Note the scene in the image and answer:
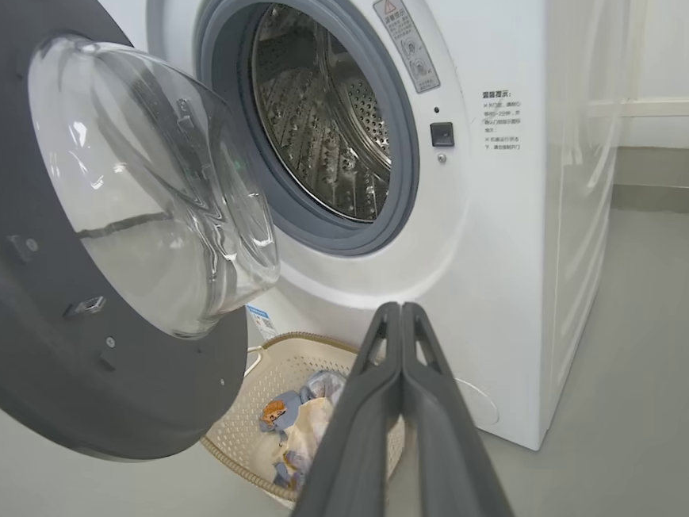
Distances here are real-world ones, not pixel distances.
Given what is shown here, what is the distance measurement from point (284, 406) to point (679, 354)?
0.635 metres

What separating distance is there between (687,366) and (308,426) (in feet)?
1.893

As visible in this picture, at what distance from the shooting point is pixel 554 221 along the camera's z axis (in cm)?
32.4

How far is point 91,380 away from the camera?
240mm

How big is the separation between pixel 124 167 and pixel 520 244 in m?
0.308

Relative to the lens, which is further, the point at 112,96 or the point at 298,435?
the point at 298,435

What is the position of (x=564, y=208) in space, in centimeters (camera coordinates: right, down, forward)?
(19.8, -4.5, 34.0)

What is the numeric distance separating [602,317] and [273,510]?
24.64 inches

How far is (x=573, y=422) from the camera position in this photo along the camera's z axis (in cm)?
53.7

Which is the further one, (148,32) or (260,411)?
(260,411)

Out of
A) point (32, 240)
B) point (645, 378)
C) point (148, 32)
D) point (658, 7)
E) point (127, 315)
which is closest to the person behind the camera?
point (32, 240)

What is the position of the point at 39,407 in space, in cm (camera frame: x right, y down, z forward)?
(-16.5, 8.1, 22.7)

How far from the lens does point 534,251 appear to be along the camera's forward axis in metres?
0.326

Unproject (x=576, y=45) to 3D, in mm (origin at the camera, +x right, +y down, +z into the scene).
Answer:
(182, -168, 287)

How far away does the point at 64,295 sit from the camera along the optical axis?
0.231 meters

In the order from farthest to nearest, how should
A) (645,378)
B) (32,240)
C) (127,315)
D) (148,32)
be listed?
1. (645,378)
2. (148,32)
3. (127,315)
4. (32,240)

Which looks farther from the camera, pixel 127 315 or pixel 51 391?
pixel 127 315

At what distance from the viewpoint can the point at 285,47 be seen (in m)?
0.586

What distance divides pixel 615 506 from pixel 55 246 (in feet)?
1.980

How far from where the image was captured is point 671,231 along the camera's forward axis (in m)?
0.824

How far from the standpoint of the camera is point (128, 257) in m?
0.279

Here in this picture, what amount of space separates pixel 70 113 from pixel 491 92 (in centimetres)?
27.8

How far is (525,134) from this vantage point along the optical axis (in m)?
0.276
